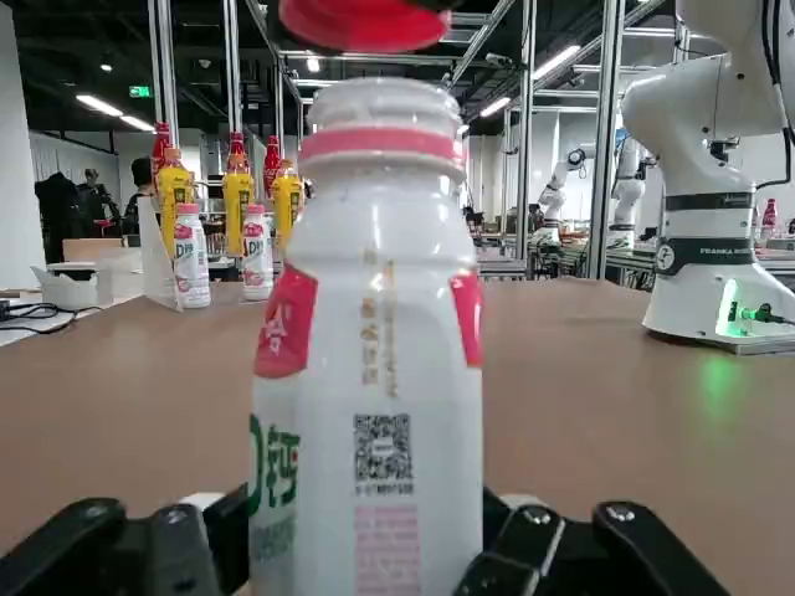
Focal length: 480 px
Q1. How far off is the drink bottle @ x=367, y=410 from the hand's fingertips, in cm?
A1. 6

